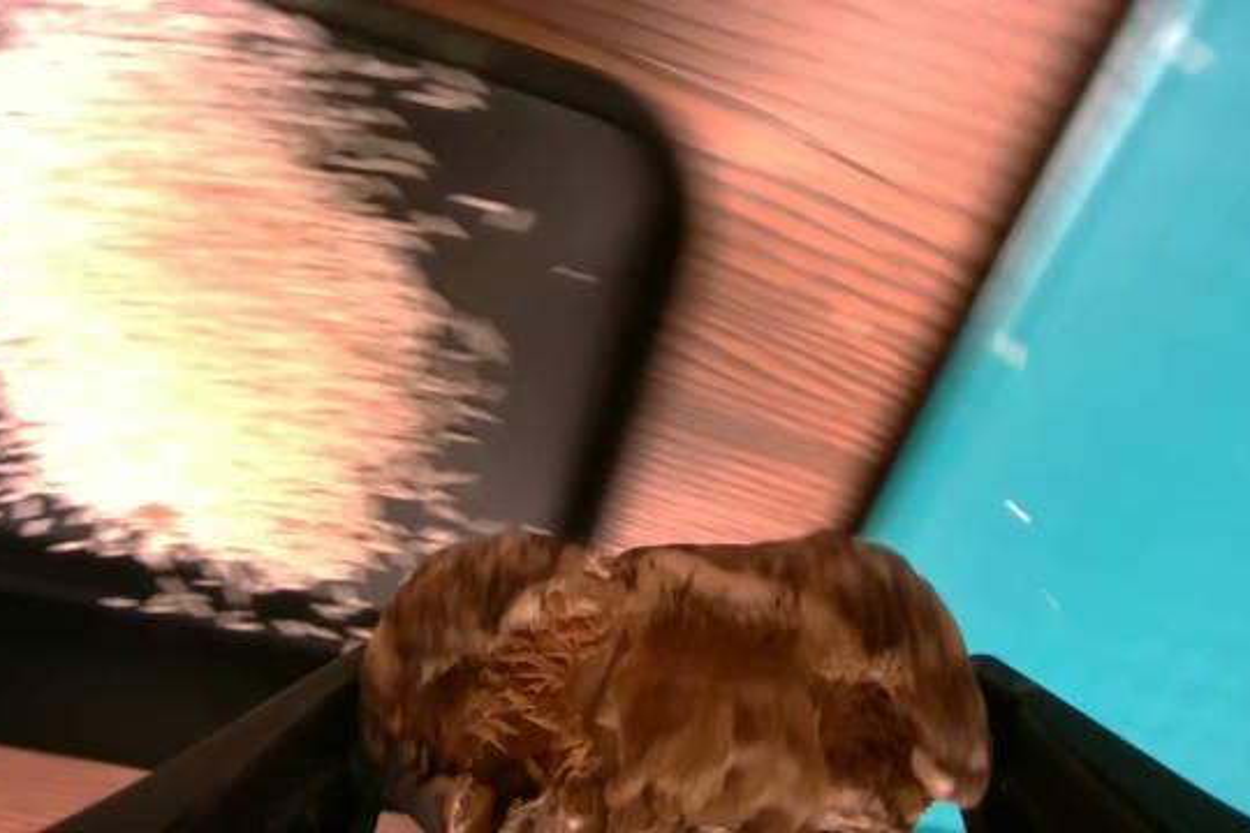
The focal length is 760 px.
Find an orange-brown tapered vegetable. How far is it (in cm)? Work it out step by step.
Position in the image: (667, 686)
Edges: (364, 688), (972, 680)
Span in the image = sqrt((972 - 364)^2 + (688 - 680)^2) = 608 px
True span: about 6.3 cm
Distance = focal length * true span / span in the image = 760 * 6.3 / 608 = 7.9 cm
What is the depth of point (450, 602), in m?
0.08
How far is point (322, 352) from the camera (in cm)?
18.4
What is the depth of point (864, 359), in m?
0.19
